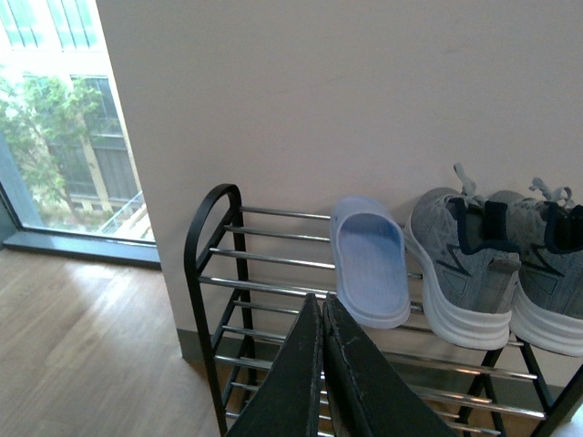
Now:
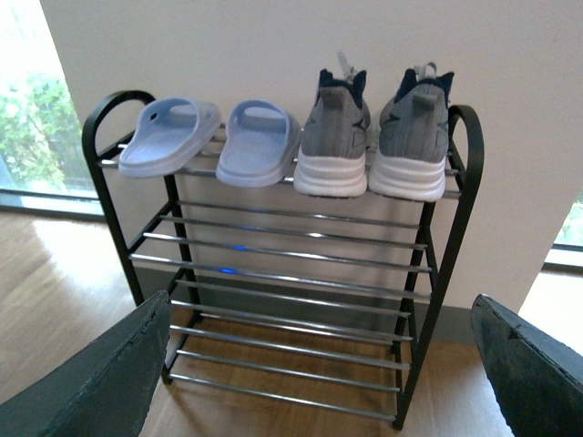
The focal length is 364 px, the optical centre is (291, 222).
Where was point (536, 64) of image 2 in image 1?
[542, 72]
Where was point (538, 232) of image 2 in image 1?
hidden
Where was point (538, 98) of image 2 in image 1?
[544, 107]
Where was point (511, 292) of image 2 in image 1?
hidden
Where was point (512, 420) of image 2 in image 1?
on the gripper
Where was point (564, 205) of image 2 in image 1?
hidden
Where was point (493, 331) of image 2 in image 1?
on the gripper
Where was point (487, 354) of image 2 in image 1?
on the gripper
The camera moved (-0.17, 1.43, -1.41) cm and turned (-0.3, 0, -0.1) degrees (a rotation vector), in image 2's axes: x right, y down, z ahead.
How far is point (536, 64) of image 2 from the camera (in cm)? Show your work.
Match in image 1: (542, 72)
Lens distortion: small
With the camera's turn undone = (542, 72) rotated by (0.3, 0, 0.1) degrees = (543, 70)
Shift in x = 543 − 536 = 7 px, too small to triangulate
Depth by eye ≈ 46.0 cm
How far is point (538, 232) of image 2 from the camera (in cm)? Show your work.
Match in image 1: hidden, so can't triangulate
Depth by eye ≈ 57.8 cm
